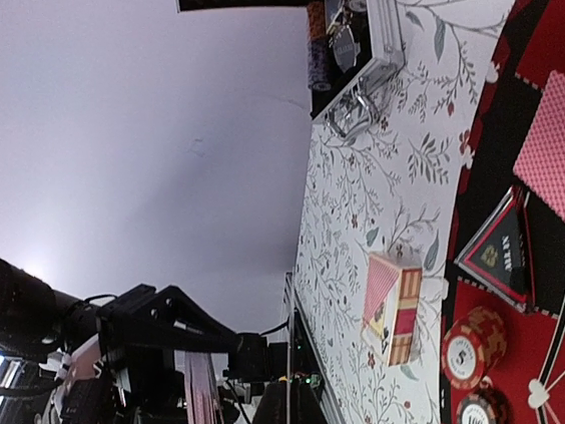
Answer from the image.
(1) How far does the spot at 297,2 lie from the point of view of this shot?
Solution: 47.7 cm
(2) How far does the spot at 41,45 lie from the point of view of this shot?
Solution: 48.5 cm
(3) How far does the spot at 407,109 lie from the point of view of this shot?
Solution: 28.5 cm
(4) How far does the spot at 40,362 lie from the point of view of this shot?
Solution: 25.1 cm
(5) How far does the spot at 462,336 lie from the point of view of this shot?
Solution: 17.2 cm
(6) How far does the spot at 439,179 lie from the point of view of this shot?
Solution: 24.3 cm
